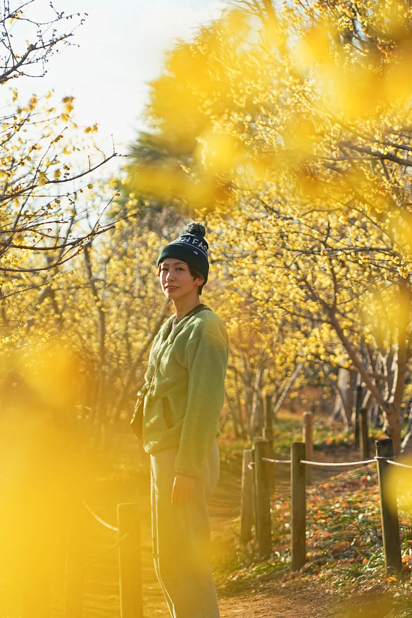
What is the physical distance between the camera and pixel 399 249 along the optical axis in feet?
32.2

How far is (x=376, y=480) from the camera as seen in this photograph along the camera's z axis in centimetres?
1457

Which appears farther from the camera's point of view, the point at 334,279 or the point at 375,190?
the point at 334,279

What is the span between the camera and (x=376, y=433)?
2225cm

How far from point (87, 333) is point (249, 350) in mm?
6737

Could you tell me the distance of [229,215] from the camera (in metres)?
14.1

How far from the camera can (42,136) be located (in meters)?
7.02

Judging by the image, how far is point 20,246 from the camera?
476 cm

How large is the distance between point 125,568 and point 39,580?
1.70 metres

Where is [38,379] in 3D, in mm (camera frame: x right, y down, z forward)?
(-3595, 1512, 19817)

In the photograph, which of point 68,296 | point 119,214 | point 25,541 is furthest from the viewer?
point 68,296

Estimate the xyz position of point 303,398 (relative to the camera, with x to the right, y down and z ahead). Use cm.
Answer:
(422, 385, 4037)

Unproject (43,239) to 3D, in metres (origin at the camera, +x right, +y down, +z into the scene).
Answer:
(-1.06, -0.45, 6.02)

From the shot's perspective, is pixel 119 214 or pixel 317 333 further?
pixel 317 333

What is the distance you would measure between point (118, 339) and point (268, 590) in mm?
11744

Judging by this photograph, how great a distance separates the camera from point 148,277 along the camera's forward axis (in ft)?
69.2

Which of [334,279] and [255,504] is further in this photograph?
[334,279]

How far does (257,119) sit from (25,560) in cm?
799

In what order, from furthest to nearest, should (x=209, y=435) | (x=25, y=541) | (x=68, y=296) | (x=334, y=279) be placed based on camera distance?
(x=68, y=296) > (x=334, y=279) > (x=209, y=435) > (x=25, y=541)

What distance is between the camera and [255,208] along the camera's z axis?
13.7m

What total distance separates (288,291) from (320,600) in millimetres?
7195

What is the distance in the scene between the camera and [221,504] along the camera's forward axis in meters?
16.6

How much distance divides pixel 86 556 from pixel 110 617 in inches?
83.5
